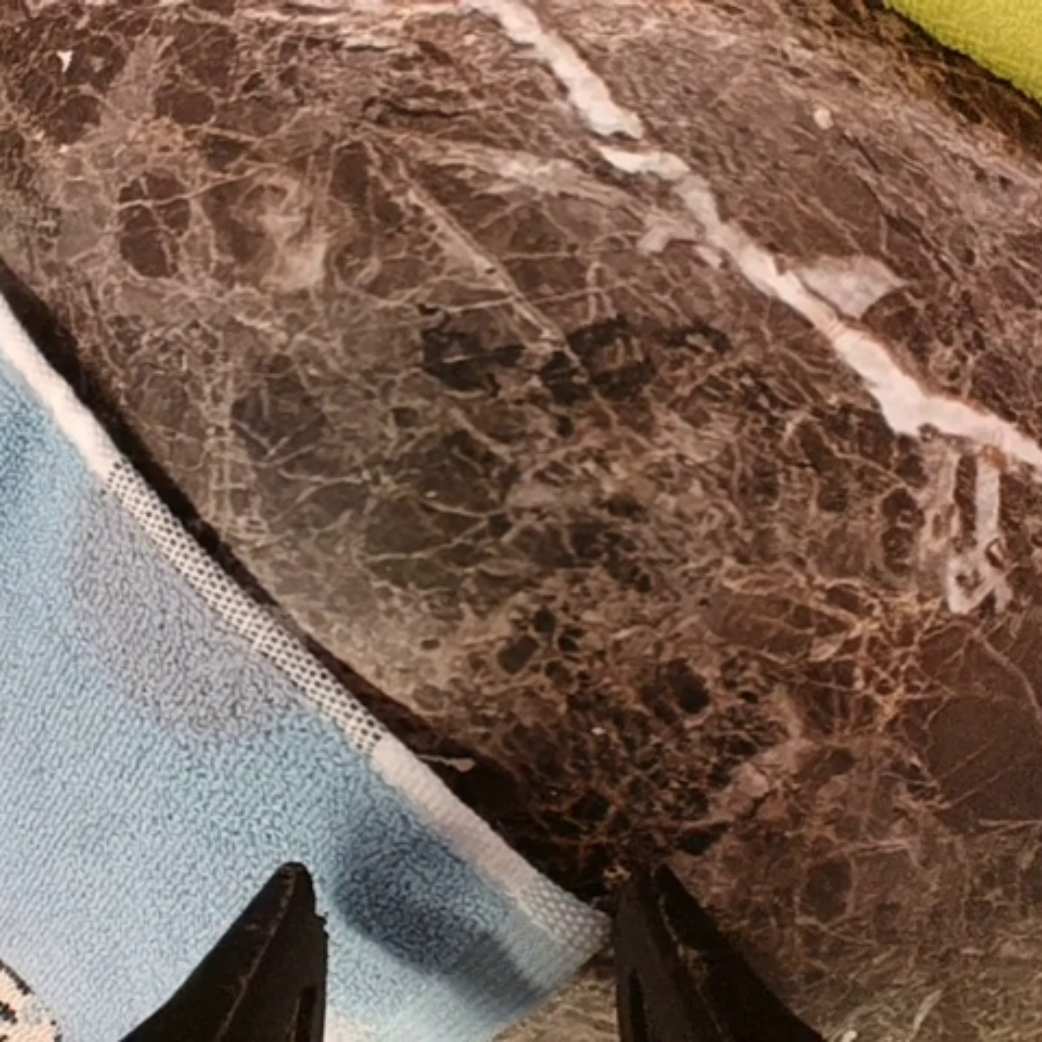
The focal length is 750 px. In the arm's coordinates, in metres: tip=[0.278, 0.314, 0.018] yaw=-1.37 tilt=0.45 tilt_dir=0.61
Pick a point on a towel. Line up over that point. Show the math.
Towel: at (66, 747)
Where the gripper would land: (477, 883)
Gap right in the picture ≈ -0.072 m
Gap up in the picture ≈ 0.014 m
Picture right, in the arm's axes = (cos(yaw), sin(yaw)) = (cos(-1.37), sin(-1.37)) = (0.199, -0.980)
Picture up, in the arm's axes = (-sin(yaw), cos(yaw)) = (0.980, 0.199)
Move = gap right * picture right + gap up * picture up = -0.072 * (0.199, -0.980) + 0.014 * (0.980, 0.199) = (-0.001, 0.073) m
Target = tip + move = (0.278, 0.314) + (-0.001, 0.073) = (0.277, 0.387) m
Distance to move = sqrt((-0.001)^2 + 0.073^2) = 0.073 m
Already lined up (within 0.02 m)? 0.073 >= 0.02, so no
